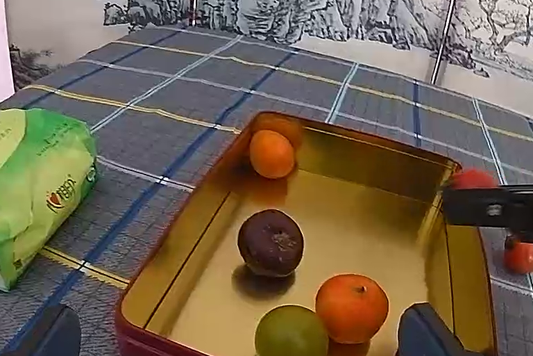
Moving the dark purple round fruit at 271,243 horizontally to reach the red fruit at 522,258: right or left? right
Does the dark purple round fruit at 271,243 have a width larger than 2.6 inches? no
